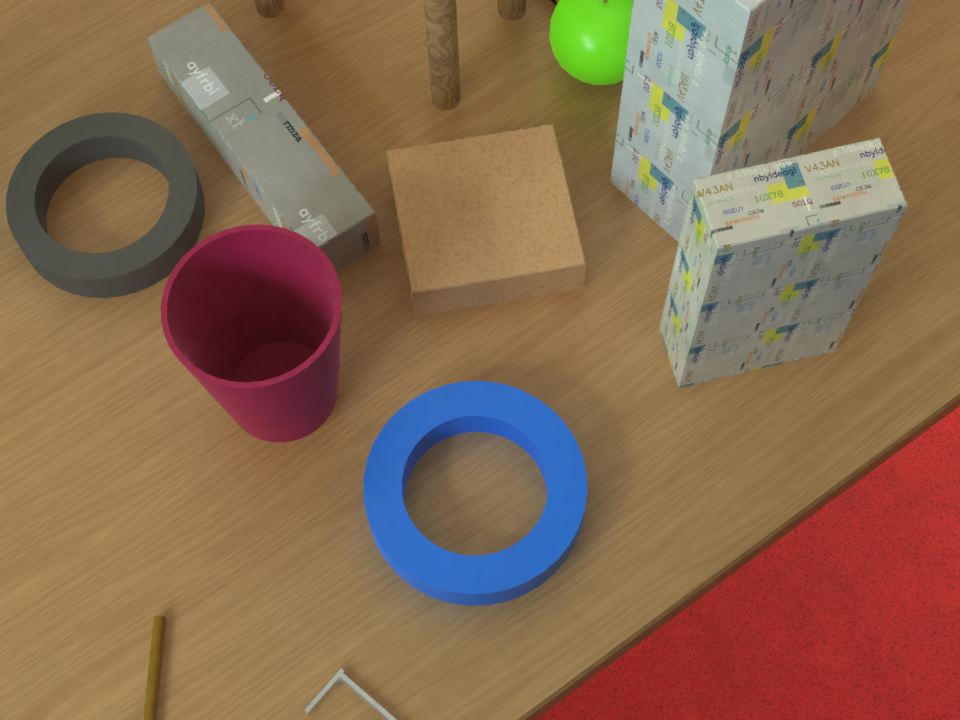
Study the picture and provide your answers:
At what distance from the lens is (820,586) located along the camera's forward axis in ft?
4.539

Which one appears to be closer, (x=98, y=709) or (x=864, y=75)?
(x=98, y=709)

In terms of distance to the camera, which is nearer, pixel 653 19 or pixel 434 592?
pixel 653 19

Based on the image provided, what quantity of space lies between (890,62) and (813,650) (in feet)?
2.130

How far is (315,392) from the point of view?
744 mm

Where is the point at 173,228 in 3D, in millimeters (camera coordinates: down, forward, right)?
(-73, 827, -171)

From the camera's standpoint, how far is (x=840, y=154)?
67.7 centimetres

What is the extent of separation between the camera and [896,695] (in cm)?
134.2

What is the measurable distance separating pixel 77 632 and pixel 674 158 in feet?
1.299

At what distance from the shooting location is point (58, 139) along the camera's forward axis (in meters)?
0.851

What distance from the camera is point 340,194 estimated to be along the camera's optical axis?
817mm

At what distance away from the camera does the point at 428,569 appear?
0.746 m

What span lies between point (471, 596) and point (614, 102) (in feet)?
1.041

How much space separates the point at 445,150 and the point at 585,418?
17.2cm

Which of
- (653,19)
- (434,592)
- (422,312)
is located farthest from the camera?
(422,312)

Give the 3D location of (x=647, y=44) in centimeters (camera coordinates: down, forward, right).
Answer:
(-15.4, 72.2, 8.2)

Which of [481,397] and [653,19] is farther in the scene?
[481,397]

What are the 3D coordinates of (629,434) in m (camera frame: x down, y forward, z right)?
(0.040, 0.799, 0.081)

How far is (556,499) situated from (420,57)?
300 mm

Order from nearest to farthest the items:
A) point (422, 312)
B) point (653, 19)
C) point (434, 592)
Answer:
point (653, 19)
point (434, 592)
point (422, 312)

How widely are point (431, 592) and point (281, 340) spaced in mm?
167

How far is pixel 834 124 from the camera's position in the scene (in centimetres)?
87.3

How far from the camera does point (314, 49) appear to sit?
2.959 ft
